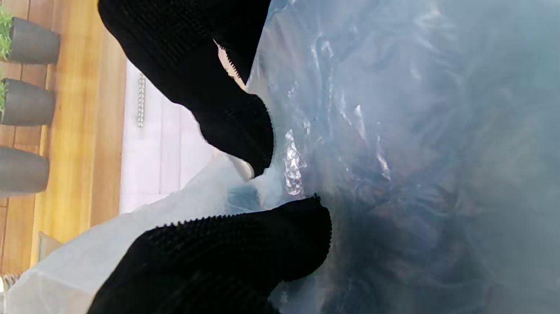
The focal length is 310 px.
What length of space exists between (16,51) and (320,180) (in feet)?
1.457

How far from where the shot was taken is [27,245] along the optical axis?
1.111 ft

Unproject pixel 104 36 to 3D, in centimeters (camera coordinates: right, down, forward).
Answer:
(-24.4, -16.7, 43.6)

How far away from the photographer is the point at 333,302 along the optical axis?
0.341ft

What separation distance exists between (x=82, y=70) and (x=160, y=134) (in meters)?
0.126

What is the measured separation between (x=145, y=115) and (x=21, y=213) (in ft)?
0.617

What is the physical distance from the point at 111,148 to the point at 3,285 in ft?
0.627

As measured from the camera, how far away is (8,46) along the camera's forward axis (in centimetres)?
36.9

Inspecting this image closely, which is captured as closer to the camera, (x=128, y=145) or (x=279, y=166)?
(x=279, y=166)

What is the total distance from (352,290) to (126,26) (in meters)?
0.108

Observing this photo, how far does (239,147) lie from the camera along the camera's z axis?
10.8cm

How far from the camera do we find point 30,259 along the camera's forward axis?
338 mm

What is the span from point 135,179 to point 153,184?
0.023 meters

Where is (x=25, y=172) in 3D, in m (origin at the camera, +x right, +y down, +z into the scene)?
(-0.294, 0.019, 0.351)

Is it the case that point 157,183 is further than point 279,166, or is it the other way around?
point 157,183

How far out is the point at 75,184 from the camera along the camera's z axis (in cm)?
38.0

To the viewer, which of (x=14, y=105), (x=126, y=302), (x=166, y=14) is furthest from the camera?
(x=14, y=105)

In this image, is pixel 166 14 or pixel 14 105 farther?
pixel 14 105

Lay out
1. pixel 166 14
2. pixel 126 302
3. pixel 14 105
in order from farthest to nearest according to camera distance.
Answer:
pixel 14 105 > pixel 166 14 > pixel 126 302

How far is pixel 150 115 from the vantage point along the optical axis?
441 millimetres

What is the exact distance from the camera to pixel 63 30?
40.8cm

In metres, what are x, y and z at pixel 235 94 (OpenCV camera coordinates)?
(-0.015, -0.020, 0.104)

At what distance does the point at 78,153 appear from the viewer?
389mm
